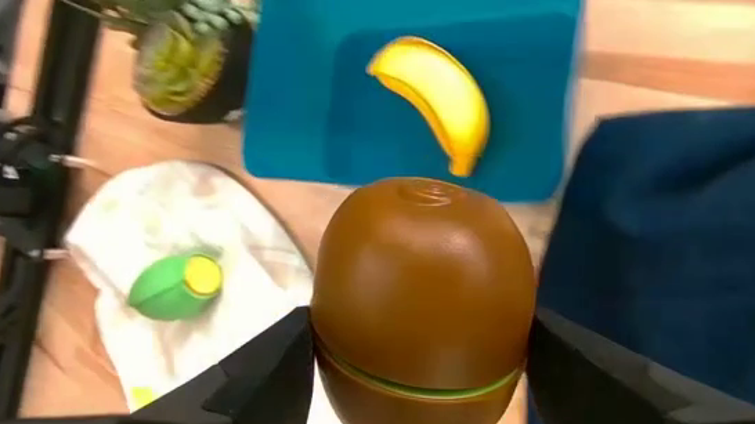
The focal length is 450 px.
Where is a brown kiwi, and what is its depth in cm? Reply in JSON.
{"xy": [423, 332], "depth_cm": 8.4}
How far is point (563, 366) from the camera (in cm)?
8.3
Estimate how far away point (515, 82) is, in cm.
26.4
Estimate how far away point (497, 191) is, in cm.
26.6
